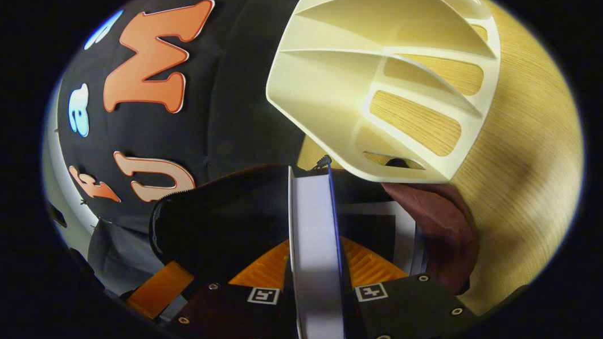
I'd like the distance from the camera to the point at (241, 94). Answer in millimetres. 430mm
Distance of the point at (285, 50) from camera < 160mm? No
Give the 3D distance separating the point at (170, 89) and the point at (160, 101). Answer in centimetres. 4.8cm
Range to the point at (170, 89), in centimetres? 33.3cm
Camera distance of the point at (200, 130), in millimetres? 451mm
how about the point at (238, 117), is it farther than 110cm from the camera No
